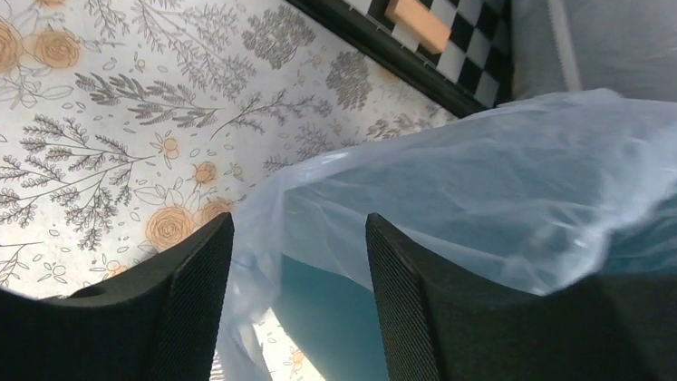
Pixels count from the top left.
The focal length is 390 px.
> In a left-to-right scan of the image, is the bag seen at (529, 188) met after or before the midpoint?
after
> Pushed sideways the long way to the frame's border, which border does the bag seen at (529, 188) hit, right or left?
left
